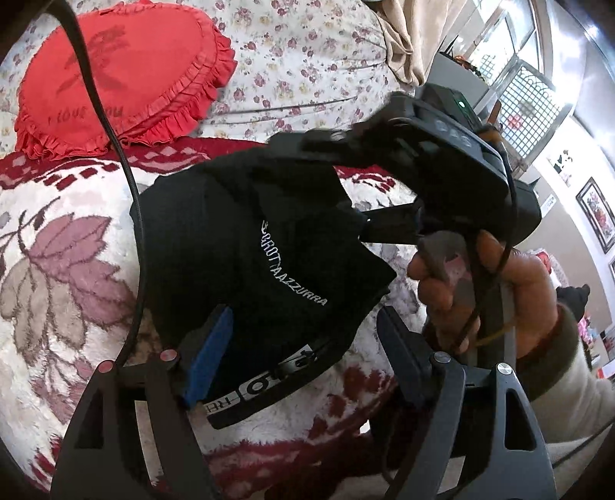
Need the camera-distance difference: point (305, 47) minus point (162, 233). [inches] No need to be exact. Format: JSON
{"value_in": 12}
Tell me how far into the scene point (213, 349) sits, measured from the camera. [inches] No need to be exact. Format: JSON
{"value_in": 3}
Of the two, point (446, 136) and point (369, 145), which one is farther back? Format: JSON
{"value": "point (369, 145)"}
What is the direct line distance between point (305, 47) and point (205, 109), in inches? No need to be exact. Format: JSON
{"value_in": 14}
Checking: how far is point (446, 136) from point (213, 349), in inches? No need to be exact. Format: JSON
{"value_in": 5}
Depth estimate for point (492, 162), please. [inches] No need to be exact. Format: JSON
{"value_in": 3}
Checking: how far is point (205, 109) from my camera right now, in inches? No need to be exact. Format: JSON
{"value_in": 13}
